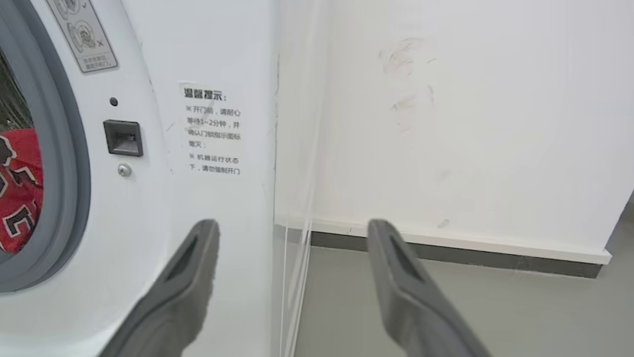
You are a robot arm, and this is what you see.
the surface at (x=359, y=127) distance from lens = 82 centimeters
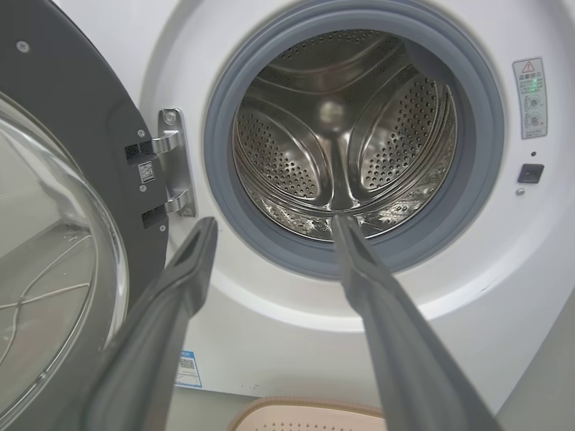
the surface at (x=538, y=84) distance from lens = 29 centimeters
